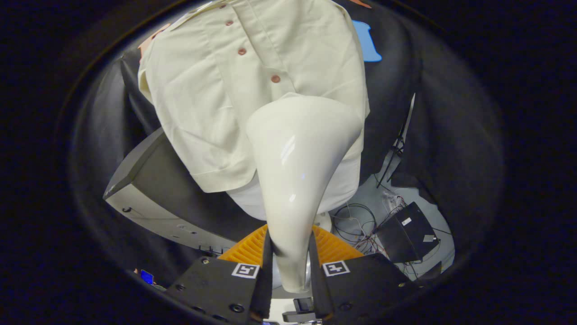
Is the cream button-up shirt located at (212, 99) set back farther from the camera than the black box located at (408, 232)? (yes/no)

no

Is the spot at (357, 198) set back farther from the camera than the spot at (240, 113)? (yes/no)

yes

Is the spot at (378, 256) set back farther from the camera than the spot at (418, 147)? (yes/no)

no

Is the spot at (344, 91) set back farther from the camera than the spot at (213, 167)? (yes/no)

no

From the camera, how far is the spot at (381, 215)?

35.2 inches or so.

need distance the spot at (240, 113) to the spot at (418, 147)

About 40.9 inches apart.

